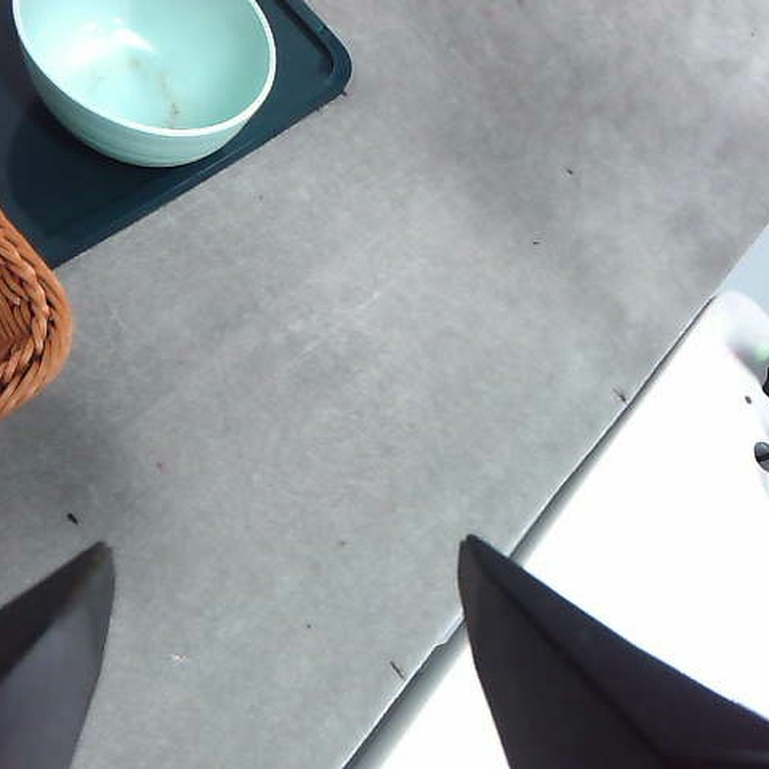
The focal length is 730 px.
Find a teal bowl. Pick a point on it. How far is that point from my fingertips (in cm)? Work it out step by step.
Where the fingertips would meet: at (295, 560), depth ≈ 12.3 cm
Teal bowl: at (154, 80), depth ≈ 39.3 cm
Forward = object depth - fingertip depth = 39.3 - 12.3 = 27.0 cm
Right of the fingertips ≈ -7.3 cm
Down from the fingertips ≈ -19.4 cm
Distance = sqrt(forward^2 + right^2 + down^2) = sqrt(27.0^2 + (-7.3)^2 + (-19.4)^2) = 34.0 cm
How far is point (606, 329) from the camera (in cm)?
45.0
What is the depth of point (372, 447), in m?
0.36
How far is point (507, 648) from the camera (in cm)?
9.9
